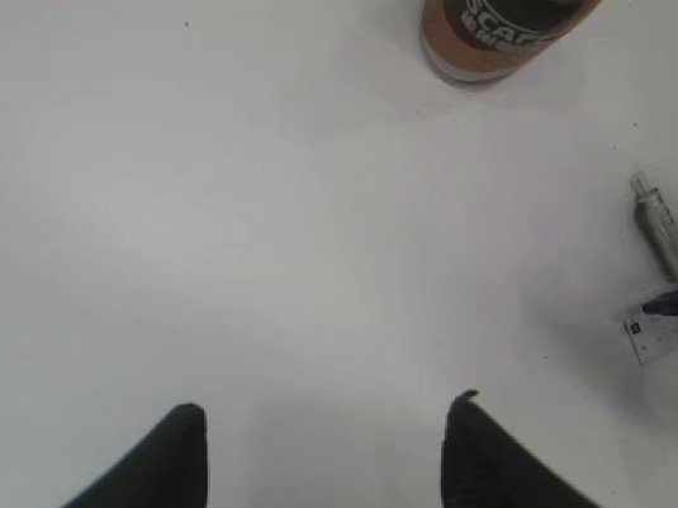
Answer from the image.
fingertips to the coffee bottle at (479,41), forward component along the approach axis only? About 0.185 m
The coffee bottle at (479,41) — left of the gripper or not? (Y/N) N
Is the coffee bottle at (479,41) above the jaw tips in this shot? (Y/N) Y
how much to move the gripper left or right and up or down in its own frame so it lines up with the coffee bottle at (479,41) 0.066 m right; 0.073 m up
